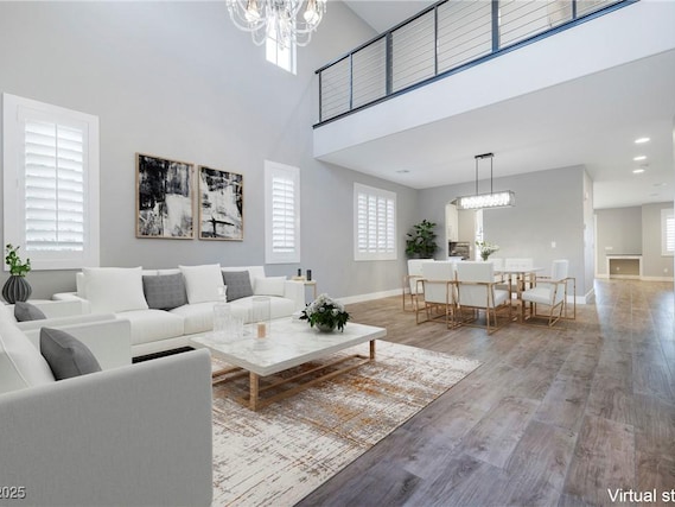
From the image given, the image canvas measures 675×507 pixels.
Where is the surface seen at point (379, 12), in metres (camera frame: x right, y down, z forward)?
(0.91, -5.27, 7.24)

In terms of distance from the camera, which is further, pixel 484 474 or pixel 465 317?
pixel 465 317

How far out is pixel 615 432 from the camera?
1.92 metres

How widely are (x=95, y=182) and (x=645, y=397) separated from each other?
5.34 metres

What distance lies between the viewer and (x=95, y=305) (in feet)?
10.4

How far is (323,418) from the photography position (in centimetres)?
210

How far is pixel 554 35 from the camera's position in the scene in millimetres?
3448

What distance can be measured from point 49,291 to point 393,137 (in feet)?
15.2

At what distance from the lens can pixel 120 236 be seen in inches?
151

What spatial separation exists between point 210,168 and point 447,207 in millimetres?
6073

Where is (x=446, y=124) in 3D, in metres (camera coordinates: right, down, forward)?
(1.48, -1.75, 4.48)

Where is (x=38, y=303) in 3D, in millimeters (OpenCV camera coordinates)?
(-2358, 392, 2616)

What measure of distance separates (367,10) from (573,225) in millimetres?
6276

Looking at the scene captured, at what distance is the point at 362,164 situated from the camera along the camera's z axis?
653 cm

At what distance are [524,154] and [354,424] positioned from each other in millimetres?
5865

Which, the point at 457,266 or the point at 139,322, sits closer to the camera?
the point at 139,322

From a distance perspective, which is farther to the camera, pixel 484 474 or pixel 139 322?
pixel 139 322

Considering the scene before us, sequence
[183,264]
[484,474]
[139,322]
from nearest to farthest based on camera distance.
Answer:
1. [484,474]
2. [139,322]
3. [183,264]

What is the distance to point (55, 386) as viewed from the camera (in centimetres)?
87

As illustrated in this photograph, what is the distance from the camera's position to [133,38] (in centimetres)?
397

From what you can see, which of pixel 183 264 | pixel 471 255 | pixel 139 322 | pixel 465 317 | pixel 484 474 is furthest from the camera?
pixel 471 255

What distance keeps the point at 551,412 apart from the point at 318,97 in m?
5.92

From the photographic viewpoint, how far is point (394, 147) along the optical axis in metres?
5.50
